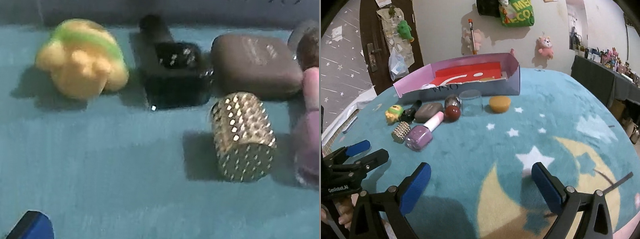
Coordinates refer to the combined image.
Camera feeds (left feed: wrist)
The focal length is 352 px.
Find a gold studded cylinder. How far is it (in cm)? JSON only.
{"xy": [243, 136], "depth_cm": 13.6}
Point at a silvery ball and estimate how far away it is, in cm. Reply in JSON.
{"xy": [314, 40], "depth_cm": 20.8}
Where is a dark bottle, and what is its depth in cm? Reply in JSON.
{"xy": [172, 68], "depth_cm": 17.1}
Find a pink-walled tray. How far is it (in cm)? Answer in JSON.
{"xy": [217, 6], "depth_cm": 23.4}
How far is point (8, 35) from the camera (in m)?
0.216
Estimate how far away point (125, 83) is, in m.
0.178
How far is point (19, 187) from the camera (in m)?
0.131
